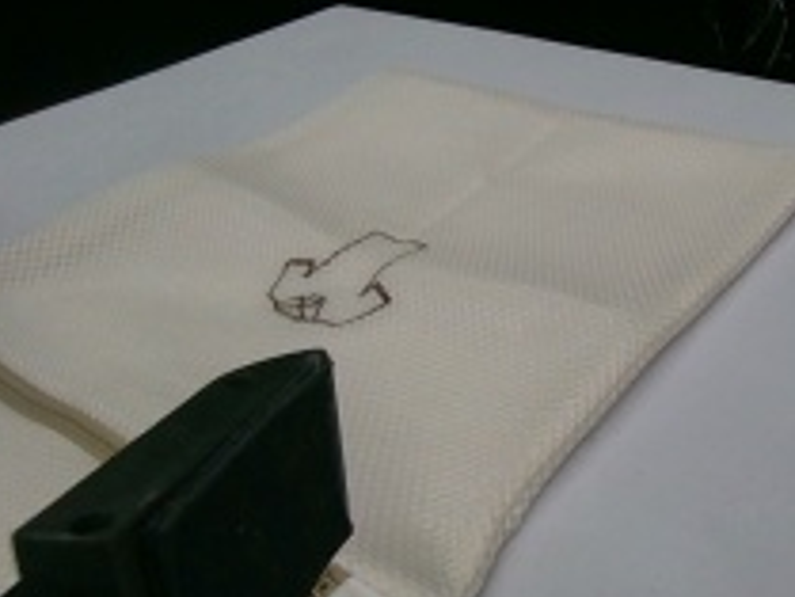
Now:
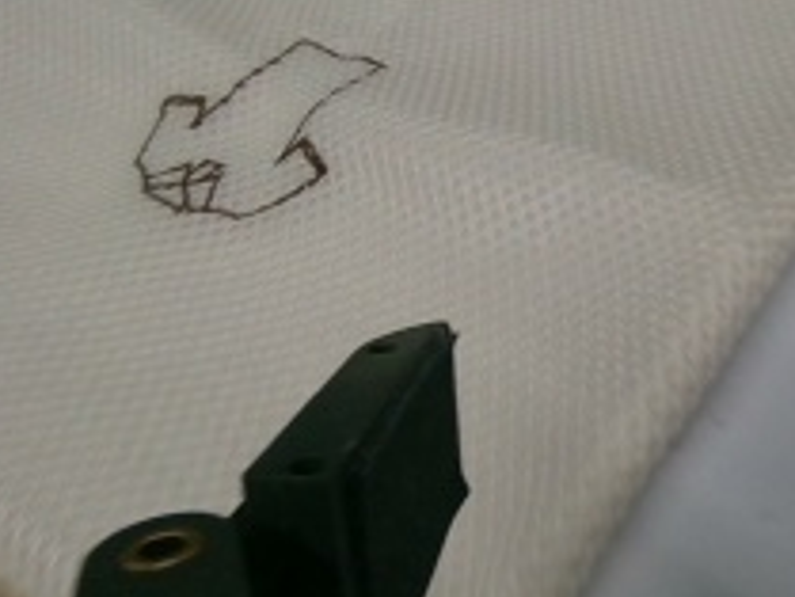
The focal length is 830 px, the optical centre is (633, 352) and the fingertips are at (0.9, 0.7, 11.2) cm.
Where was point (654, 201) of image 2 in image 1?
[586, 316]
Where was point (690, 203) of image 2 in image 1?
[607, 317]
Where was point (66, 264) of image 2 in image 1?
[224, 349]
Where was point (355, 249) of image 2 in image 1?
[407, 343]
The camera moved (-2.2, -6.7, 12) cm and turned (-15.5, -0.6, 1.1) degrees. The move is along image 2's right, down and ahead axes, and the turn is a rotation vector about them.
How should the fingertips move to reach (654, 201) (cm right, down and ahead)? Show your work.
Match in image 1: (586, 316)
Lens distortion: small
Without the rotation = (586, 316) rotated by (15.5, 0.6, -1.1) degrees = (590, 84)
Parallax in y = 84 − 201 = -117 px
Pixels from centre = 84 − 352 = -268 px
Depth = (focal length × move down − pixels from centre × move ahead) / parallax = (830 × (-6.7) − (-268) × 12) / (-117) = (-5561 − (-3216)) / (-117) = -2345 / (-117) = 20.0 cm
Right of the camera = (x − centre x) × depth / focal length = (654 − 633) × 20.0 / 830 = 0.5 cm
Down from the camera = (y − centre y) × depth / focal length = (201 − 352) × 20.0 / 830 = -3.6 cm
From the fingertips = (right, down, depth) − fingertips = (0.5, -3.6, 20.0) − (0.9, 0.7, 11.2) = (-0.4, -4.3, 8.8) cm
Between the fingers? no
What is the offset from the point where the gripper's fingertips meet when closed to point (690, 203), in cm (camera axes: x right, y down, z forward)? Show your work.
Match in image 1: (607, 317)
Lens distortion: small
Without the rotation = (607, 317) rotated by (15.5, 0.6, -1.1) degrees = (612, 84)
Parallax in y = 84 − 203 = -119 px
Pixels from centre = 84 − 352 = -268 px
Depth = (focal length × move down − pixels from centre × move ahead) / parallax = (830 × (-6.7) − (-268) × 12) / (-119) = (-5561 − (-3216)) / (-119) = -2345 / (-119) = 19.7 cm
Right of the camera = (x − centre x) × depth / focal length = (690 − 633) × 19.7 / 830 = 1.4 cm
Down from the camera = (y − centre y) × depth / focal length = (203 − 352) × 19.7 / 830 = -3.5 cm
From the fingertips = (right, down, depth) − fingertips = (1.4, -3.5, 19.7) − (0.9, 0.7, 11.2) = (0.5, -4.2, 8.5) cm
Between the fingers? no
